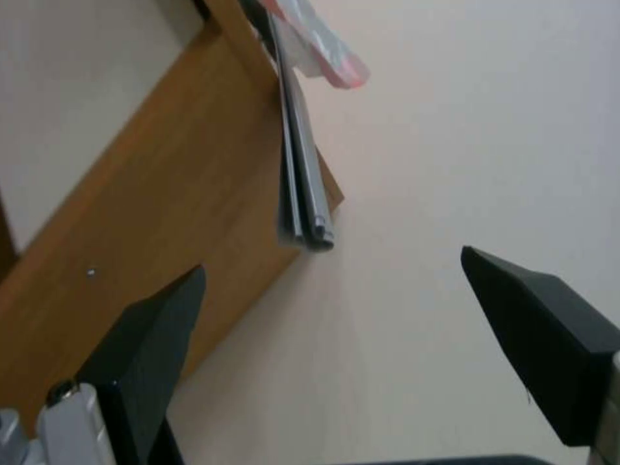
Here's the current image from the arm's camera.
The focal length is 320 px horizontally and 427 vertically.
Operator: distance camera the surface at (309, 293)
Roughly is fine.
Robot: ~46 centimetres
Operator: For this image, is the camera closer to the surface at (489, 350) or not, when compared with the surface at (227, 165)?
Robot: no
Operator: Find the distance between the surface at (161, 129) and the camera. Roughly is fine.
Robot: ~18 centimetres
Operator: Check: the surface at (425, 157) nearer than 80 centimetres to camera?
Robot: yes
